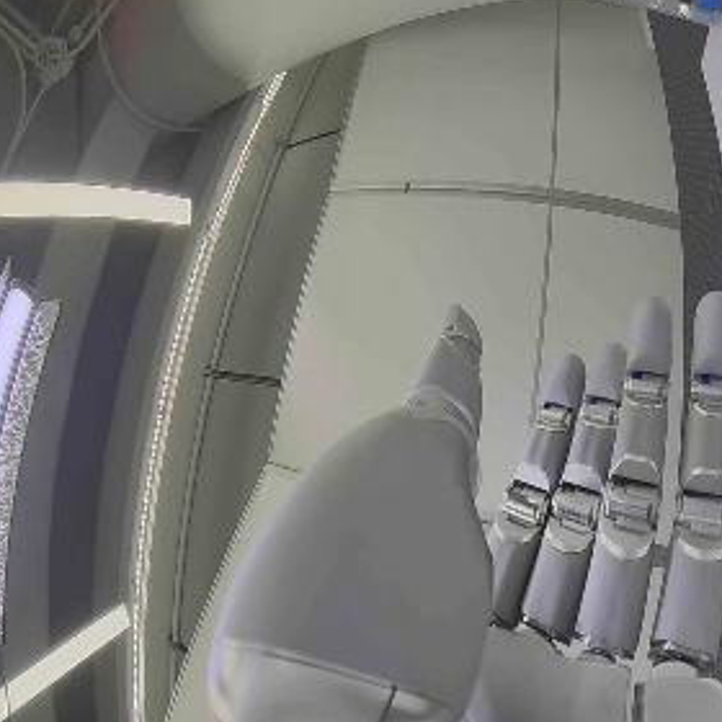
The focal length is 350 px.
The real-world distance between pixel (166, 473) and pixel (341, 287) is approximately 1.35 meters.
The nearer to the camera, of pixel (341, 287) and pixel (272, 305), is pixel (341, 287).
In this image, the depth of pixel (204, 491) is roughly 1.88 meters.
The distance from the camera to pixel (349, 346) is 1.17 meters.
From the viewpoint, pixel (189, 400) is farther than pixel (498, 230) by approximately 0.88 meters.
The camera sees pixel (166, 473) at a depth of 1.80 meters.
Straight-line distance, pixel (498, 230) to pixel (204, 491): 1.82 meters.
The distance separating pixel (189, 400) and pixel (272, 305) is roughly 0.63 meters.
